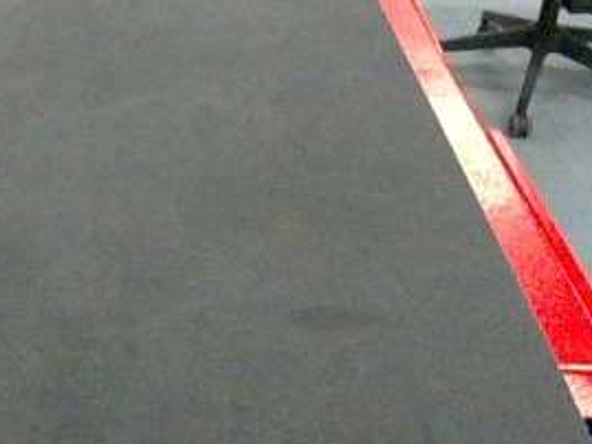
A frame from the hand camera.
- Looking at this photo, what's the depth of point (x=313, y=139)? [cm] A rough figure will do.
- 60 centimetres
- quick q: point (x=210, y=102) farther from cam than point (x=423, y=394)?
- yes
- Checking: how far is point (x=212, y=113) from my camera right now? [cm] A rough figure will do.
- 62 centimetres
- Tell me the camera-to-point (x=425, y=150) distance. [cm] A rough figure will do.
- 60 centimetres
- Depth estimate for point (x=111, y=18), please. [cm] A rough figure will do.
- 74 centimetres
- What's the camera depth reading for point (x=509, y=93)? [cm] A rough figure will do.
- 247 centimetres
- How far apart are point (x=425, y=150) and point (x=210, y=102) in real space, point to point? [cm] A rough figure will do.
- 15 centimetres
